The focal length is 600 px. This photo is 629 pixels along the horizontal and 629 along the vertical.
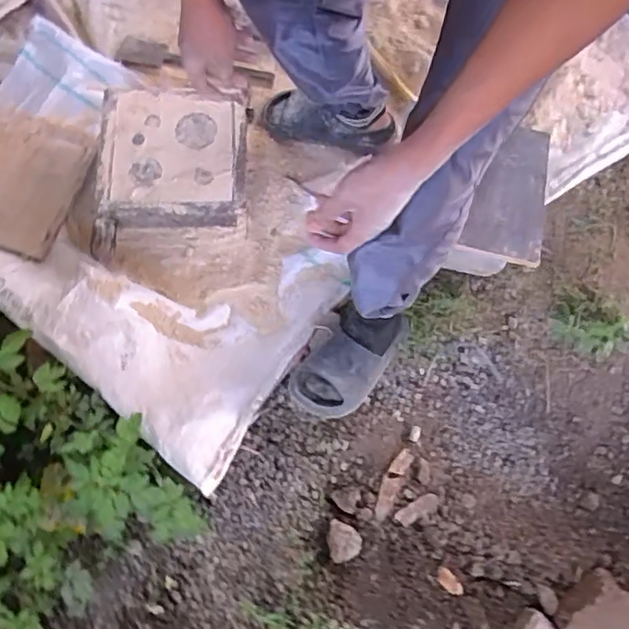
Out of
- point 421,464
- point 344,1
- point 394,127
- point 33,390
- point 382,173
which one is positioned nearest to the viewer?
point 382,173

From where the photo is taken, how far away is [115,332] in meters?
0.957

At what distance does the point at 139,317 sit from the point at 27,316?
6.76 inches

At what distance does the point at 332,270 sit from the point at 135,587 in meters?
0.590

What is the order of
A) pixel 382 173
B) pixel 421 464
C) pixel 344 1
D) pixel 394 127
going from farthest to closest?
1. pixel 394 127
2. pixel 421 464
3. pixel 344 1
4. pixel 382 173

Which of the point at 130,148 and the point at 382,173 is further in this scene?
the point at 130,148

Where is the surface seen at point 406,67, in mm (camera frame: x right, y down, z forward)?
(184, -493, 1193)

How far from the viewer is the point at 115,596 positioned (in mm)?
880

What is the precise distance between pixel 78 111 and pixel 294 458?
0.771 m

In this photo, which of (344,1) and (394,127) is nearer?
(344,1)

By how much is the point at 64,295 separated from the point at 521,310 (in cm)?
77.5

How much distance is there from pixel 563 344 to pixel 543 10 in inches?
28.74

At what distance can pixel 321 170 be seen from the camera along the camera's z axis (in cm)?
114.9

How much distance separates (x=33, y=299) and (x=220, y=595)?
540 mm

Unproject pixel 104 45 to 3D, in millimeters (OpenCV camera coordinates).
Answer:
(-437, -561, 1226)

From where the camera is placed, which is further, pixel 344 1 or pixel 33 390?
pixel 33 390

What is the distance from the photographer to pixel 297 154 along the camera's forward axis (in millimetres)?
1161

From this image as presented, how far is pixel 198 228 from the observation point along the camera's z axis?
3.512 feet

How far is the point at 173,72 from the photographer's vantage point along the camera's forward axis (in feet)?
3.927

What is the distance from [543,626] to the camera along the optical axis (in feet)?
2.984

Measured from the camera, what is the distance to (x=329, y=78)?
91.7 centimetres

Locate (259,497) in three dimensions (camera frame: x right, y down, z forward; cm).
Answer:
(-8.6, 28.2, 94.4)

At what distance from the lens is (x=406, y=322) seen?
3.366 feet
